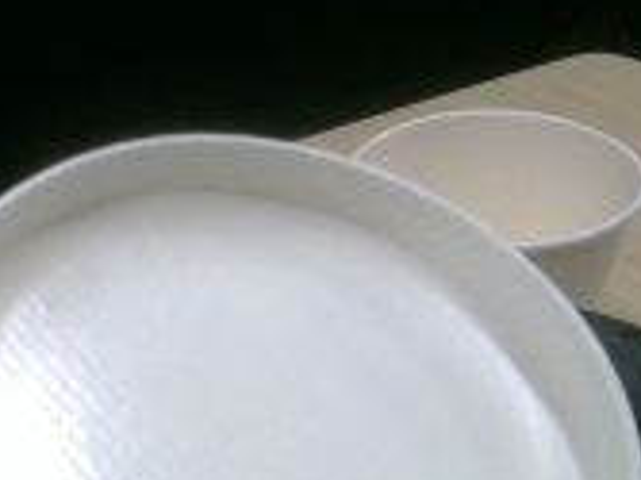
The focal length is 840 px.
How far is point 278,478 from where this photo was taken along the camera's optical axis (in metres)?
0.077

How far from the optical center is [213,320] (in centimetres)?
8.6

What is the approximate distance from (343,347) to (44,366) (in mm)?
31

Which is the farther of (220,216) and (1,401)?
(220,216)

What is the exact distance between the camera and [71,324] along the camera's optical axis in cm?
8.1

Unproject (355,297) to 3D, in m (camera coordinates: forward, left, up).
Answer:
(0.092, -0.003, -0.006)

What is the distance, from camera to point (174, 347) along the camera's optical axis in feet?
0.271

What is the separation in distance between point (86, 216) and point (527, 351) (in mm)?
48

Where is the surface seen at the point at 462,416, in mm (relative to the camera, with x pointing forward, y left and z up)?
(86, -13, -17)

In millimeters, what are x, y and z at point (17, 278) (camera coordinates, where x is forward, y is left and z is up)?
(82, 31, -4)

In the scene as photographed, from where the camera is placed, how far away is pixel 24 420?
2.86 inches

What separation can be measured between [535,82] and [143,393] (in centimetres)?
55.4

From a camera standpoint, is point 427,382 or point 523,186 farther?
point 523,186

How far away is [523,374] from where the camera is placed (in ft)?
0.295

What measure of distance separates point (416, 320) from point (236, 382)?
0.069 feet

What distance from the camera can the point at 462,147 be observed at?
313mm

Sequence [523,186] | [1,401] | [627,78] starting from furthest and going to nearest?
[627,78]
[523,186]
[1,401]

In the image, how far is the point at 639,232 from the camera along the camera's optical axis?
443mm

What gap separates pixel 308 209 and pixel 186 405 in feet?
0.097

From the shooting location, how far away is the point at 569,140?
295mm

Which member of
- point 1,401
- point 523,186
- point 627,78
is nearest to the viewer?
point 1,401

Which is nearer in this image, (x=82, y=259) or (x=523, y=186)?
(x=82, y=259)
